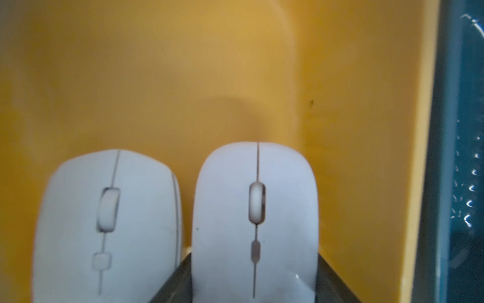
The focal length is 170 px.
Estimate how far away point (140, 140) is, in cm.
8.8
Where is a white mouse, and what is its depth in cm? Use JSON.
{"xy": [256, 222], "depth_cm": 7.1}
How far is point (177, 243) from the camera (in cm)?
7.6
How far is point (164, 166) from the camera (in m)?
0.081
